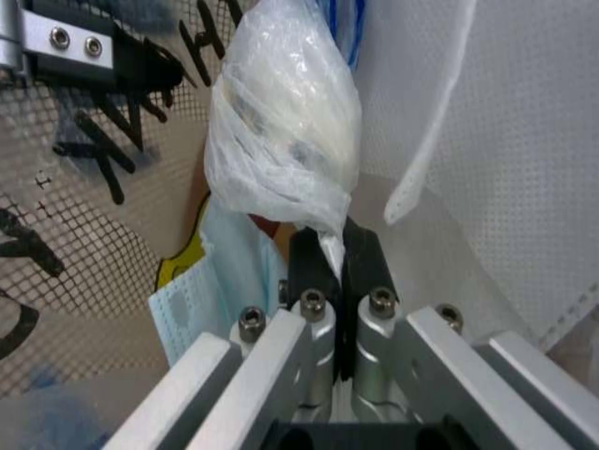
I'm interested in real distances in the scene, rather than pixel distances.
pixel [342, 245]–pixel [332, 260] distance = 0.6cm
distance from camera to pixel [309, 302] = 8.9cm
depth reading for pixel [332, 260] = 10.4cm
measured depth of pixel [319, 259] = 10.6cm
